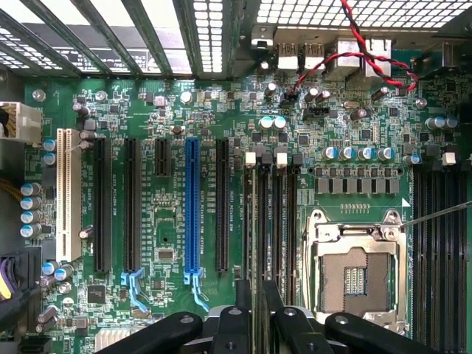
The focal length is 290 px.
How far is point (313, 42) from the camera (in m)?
0.190
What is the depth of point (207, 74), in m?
0.197
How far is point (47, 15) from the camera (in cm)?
12.9
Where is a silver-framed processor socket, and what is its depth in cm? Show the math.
Location: (357, 277)
Endpoints: (303, 271), (406, 271)
Span in pixels = 406 - 303 = 103 px
Actual span ~ 7.7 cm
Depth = focal length * actual span / span in pixels = 290 * 7.7 / 103 = 21.7 cm
